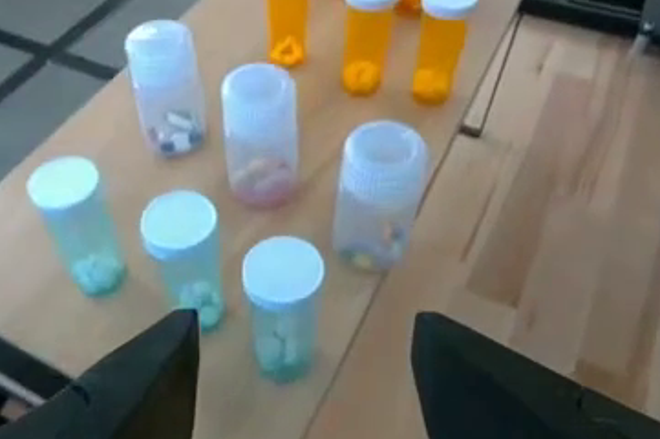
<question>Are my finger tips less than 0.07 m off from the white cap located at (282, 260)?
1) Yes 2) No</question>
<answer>2)</answer>
